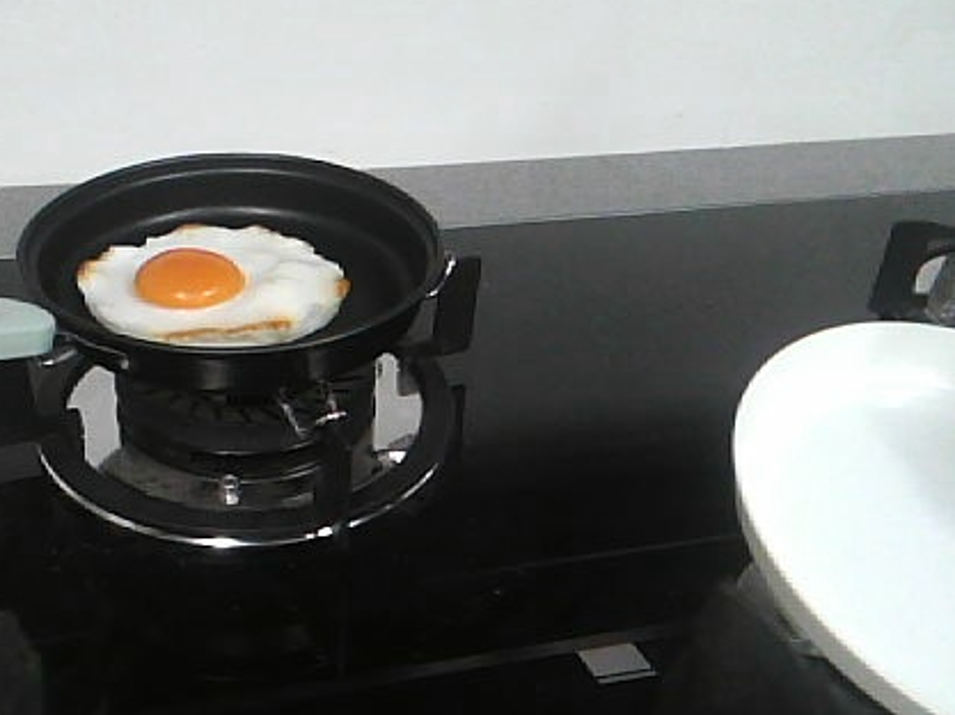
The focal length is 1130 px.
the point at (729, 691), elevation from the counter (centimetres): 22
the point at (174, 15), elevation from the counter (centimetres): 9
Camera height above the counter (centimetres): 30
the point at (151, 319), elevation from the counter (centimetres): 7
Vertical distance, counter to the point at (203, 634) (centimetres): 0
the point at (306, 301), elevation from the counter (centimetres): 7
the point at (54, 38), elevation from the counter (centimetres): 8
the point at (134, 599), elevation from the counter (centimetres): 0
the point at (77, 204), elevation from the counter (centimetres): 8
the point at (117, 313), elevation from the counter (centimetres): 7
